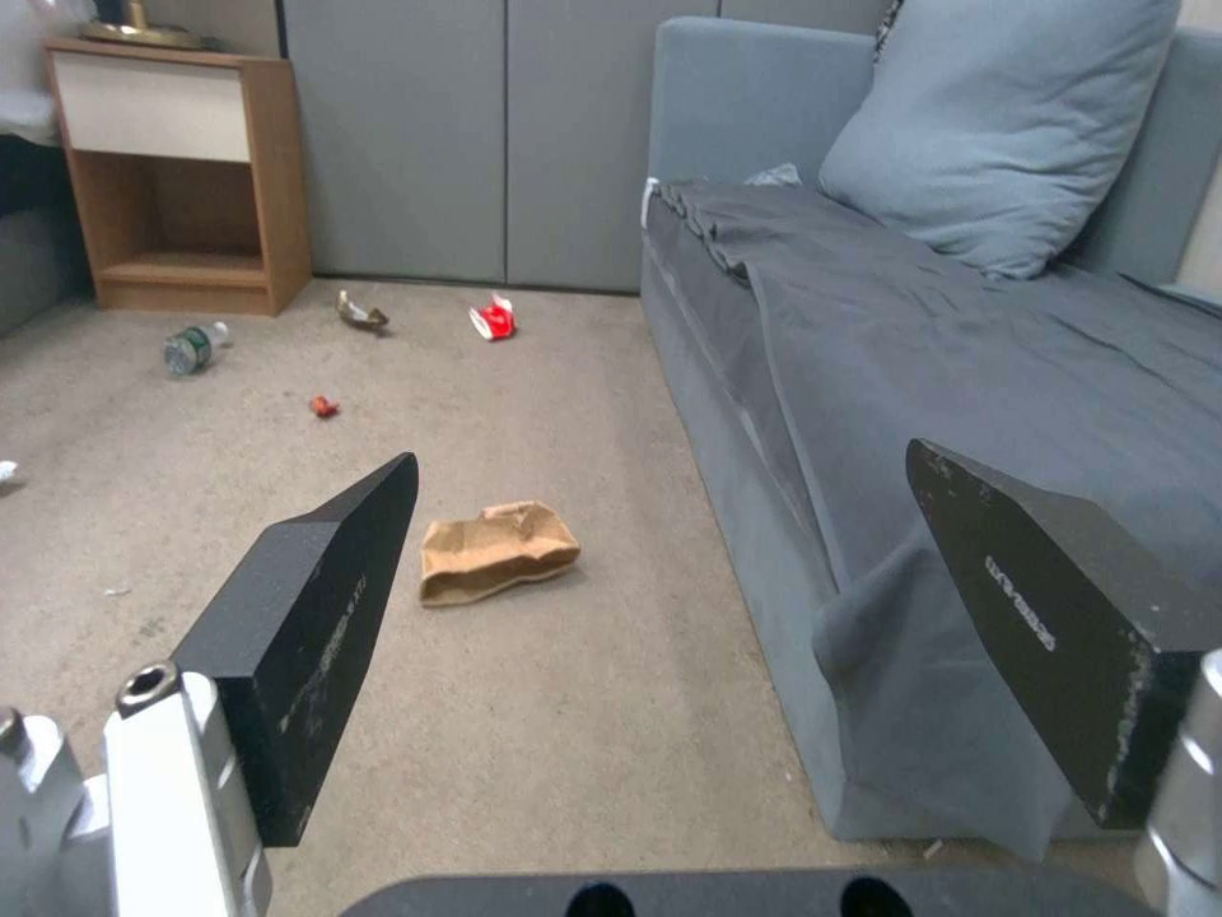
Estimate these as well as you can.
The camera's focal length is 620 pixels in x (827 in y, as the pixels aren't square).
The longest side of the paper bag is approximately 0.203 metres.
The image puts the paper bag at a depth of 0.842 metres.
